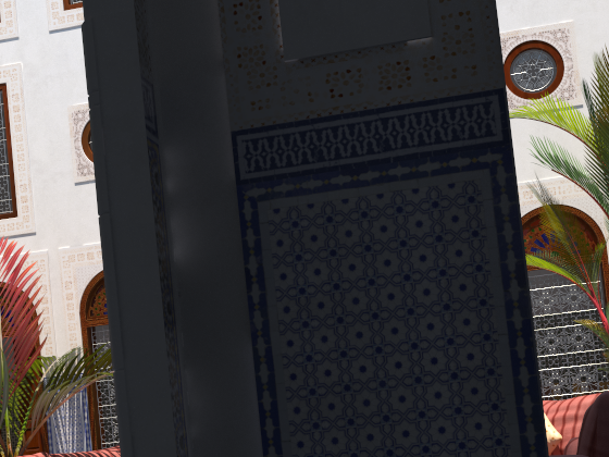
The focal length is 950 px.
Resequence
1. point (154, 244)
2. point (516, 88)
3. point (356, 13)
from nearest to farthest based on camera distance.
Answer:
1. point (154, 244)
2. point (356, 13)
3. point (516, 88)

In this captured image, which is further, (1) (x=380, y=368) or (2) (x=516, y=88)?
(2) (x=516, y=88)

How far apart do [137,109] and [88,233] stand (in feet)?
18.1

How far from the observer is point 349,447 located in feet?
5.15

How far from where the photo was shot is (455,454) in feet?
5.02

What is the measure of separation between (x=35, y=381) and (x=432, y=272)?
5664 mm

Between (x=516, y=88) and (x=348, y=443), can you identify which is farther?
(x=516, y=88)

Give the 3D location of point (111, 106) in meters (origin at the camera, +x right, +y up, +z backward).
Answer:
(-0.28, 0.18, -1.45)

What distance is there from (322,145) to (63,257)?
5424 millimetres

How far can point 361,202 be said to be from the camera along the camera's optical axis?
1.64m

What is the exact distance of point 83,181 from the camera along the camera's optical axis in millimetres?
6876

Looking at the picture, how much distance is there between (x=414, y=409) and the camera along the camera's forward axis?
156 centimetres

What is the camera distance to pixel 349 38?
169cm

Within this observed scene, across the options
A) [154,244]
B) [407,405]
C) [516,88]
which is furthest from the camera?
[516,88]

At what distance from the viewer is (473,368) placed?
1549 millimetres

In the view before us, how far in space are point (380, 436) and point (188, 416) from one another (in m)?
0.34

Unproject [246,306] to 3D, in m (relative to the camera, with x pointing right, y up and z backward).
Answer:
(-0.10, -0.14, -1.67)

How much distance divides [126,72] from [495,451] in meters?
0.82

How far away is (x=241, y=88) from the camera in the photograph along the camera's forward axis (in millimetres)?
1723

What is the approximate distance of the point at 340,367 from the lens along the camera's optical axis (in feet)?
5.24

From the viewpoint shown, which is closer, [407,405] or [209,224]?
[407,405]

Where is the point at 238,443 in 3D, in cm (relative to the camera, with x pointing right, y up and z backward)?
(-11, -37, -163)

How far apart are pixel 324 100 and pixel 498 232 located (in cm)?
38
